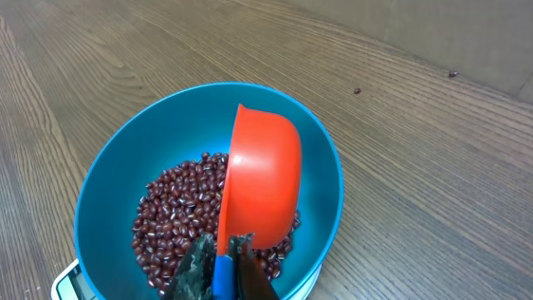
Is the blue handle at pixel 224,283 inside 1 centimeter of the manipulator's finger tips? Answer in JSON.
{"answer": false}
